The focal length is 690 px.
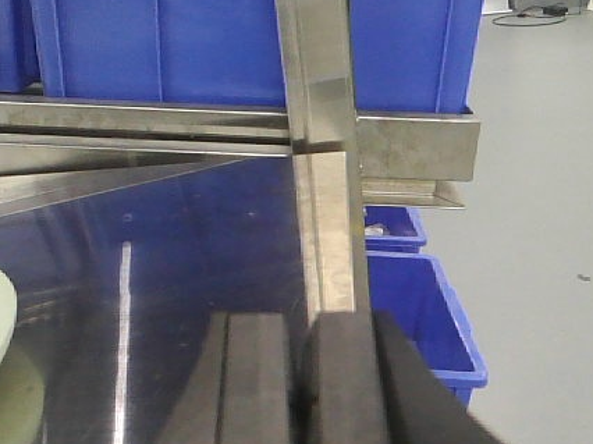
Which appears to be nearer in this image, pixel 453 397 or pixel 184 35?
pixel 453 397

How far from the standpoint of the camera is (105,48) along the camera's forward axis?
0.668m

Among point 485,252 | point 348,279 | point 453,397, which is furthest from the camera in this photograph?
point 485,252

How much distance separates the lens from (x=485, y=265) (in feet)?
6.293

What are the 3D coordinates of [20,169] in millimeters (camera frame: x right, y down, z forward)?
(-267, -52, 668)

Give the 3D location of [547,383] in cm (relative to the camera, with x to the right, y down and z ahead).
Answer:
(52.3, 33.5, 146.8)

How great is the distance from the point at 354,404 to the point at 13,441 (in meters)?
0.301

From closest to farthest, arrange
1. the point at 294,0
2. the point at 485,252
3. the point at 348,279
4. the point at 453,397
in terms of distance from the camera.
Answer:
the point at 453,397 → the point at 348,279 → the point at 294,0 → the point at 485,252

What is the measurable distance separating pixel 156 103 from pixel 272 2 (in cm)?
15.5

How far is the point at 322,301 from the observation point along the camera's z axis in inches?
16.78

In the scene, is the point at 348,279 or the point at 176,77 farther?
the point at 176,77

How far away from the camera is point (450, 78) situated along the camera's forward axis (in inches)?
27.20

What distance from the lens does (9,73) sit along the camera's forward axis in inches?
29.43

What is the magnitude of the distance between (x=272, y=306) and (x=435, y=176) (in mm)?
334

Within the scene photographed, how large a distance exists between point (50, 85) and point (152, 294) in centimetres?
33.1

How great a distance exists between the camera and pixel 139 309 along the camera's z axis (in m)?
0.436

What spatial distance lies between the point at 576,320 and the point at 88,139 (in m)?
1.328

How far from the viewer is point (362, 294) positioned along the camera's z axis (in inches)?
17.53

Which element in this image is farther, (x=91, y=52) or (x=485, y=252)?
(x=485, y=252)

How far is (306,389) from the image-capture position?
0.100m

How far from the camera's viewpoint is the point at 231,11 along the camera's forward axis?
0.668 meters

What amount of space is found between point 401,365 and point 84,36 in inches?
25.07

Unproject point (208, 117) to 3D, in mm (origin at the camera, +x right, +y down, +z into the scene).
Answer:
(-89, -106, 689)
